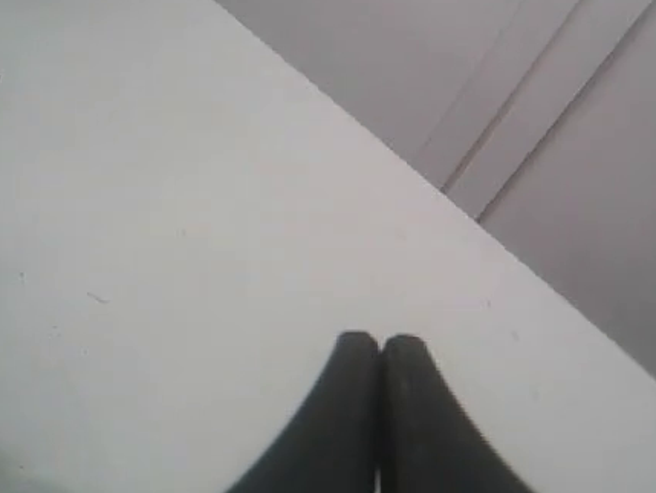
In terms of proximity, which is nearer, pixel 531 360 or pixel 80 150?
pixel 80 150

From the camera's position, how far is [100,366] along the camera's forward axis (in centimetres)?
33.4

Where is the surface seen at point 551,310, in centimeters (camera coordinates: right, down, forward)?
(15.1, 4.3, 50.7)

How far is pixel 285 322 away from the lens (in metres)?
0.396

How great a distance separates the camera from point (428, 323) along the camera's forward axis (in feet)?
1.456

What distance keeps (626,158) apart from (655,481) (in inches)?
20.32

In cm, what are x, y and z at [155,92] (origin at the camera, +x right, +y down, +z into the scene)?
(-10.8, -9.7, 47.7)

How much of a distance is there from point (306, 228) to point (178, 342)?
0.122 m

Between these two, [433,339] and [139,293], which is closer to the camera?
[139,293]

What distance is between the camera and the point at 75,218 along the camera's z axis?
0.382m

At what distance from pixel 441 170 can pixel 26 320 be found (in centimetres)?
74.4

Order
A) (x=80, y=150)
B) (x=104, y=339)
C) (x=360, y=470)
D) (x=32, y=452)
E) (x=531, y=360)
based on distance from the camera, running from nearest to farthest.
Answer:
(x=360, y=470) < (x=32, y=452) < (x=104, y=339) < (x=80, y=150) < (x=531, y=360)

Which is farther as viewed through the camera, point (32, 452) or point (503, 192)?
point (503, 192)

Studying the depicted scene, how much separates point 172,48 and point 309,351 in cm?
24.8

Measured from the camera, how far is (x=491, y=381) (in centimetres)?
43.3

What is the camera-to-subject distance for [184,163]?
442mm

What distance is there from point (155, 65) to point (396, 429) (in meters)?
0.446

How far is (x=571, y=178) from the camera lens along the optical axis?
3.002 ft

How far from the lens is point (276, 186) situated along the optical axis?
0.466 m

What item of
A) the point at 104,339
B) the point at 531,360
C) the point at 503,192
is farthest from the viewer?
the point at 503,192

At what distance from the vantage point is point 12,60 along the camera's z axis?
1.445 ft

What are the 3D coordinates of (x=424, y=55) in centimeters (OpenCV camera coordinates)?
(12.3, -24.5, 94.8)

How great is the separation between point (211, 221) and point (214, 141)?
0.071 meters
